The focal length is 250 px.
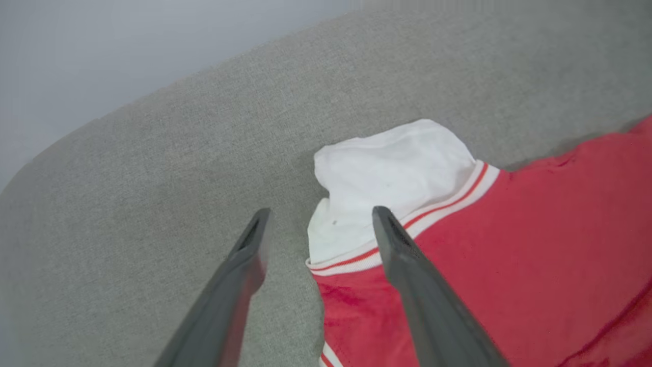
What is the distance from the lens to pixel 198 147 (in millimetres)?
259

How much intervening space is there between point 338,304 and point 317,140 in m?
0.147

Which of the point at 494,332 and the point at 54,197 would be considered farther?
the point at 54,197

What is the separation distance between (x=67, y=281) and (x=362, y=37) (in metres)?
0.397

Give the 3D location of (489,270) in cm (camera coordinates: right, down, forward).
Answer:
(13.4, 7.6, 20.2)

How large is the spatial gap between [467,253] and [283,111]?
0.693 ft

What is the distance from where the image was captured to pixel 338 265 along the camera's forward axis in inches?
7.79

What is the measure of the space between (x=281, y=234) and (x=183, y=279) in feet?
0.337

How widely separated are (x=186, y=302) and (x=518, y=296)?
0.287 metres

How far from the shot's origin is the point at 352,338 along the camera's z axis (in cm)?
20.2

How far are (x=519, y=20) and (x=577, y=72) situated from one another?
7.8 centimetres

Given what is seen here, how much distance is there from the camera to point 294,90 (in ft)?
0.848

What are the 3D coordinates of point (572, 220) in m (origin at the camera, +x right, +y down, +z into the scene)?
(0.209, 0.036, 0.204)

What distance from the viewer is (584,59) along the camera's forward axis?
23.6cm

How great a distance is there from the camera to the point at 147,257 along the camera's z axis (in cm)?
24.3

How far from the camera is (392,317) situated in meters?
0.199

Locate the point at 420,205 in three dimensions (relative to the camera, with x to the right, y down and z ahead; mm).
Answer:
(77, 23, 205)

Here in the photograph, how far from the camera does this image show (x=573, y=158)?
0.707ft

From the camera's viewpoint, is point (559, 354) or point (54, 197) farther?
point (54, 197)

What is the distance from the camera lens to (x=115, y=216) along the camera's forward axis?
255 millimetres
